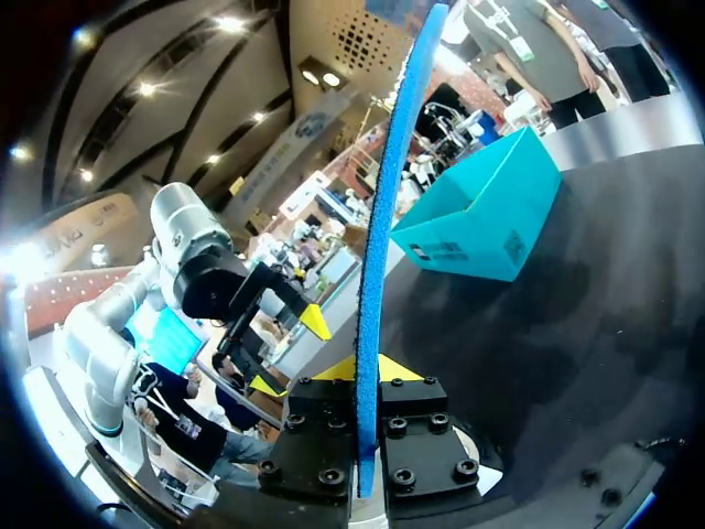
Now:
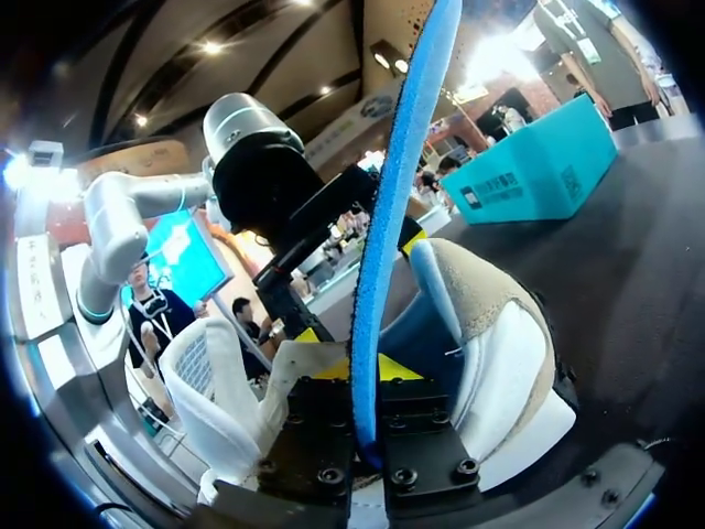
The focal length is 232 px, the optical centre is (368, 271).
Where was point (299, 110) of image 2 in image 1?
[236, 140]
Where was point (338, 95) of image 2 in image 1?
[272, 119]
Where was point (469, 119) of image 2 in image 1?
hidden
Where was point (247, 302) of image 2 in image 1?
[225, 354]
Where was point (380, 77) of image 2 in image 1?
[311, 94]
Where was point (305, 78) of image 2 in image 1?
[239, 107]
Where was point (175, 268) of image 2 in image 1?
[152, 342]
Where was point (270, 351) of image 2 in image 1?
[260, 397]
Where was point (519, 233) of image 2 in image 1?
[468, 292]
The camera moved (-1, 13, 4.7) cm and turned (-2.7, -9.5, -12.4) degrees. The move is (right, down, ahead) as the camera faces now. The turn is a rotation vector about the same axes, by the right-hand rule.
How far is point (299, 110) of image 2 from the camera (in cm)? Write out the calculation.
Same point in image 1: (236, 140)
Lens distortion: too large to triangulate
Depth by eye ≈ 527.1 cm
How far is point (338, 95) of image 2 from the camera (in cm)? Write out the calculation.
Same point in image 1: (272, 119)
Lens distortion: too large to triangulate
Depth by eye ≈ 529.4 cm
